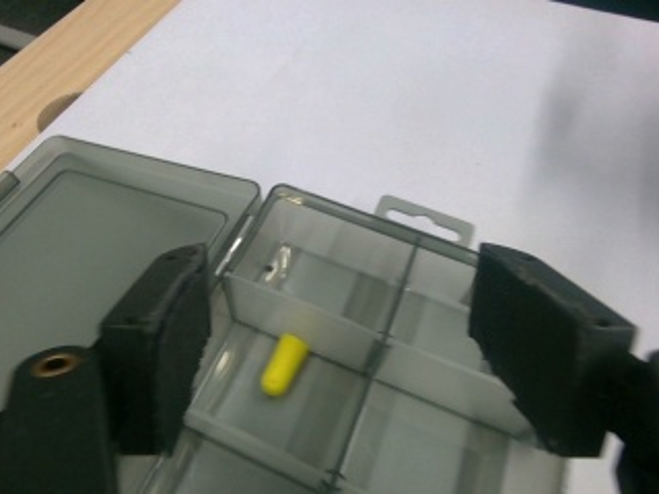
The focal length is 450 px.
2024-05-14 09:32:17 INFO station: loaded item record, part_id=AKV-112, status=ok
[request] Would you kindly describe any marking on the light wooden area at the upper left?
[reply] The light wood has a dark, rounded patch along its edge.
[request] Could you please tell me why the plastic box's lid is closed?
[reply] It isn't closed; the lid is open.
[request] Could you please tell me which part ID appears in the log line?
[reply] The part ID in the log line is AKV-112.
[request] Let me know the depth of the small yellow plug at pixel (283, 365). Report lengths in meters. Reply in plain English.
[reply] Roughly 0.18 metres from the viewpoint.
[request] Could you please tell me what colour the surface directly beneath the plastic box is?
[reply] White.
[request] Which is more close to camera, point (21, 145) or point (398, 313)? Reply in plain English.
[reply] That would be point (398, 313).
